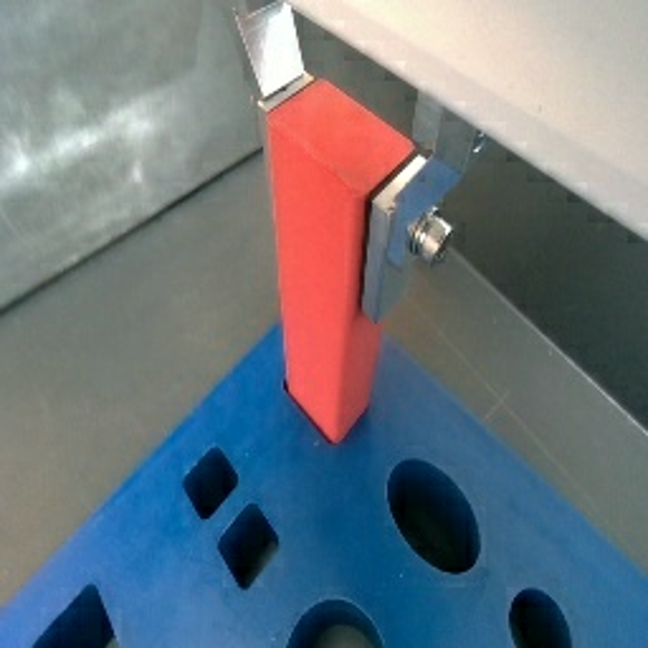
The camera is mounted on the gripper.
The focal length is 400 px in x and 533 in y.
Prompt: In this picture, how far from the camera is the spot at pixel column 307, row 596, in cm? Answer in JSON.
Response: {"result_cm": 16.9}

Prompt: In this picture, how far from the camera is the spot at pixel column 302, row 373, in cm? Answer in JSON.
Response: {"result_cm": 18.9}

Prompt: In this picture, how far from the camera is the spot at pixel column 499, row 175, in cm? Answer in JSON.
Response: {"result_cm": 27.4}

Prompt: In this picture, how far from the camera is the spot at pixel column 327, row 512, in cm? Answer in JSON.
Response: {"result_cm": 18.5}

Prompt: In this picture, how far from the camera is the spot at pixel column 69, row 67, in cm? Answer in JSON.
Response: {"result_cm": 36.0}

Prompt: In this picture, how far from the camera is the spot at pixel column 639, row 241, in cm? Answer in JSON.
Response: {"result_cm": 21.6}

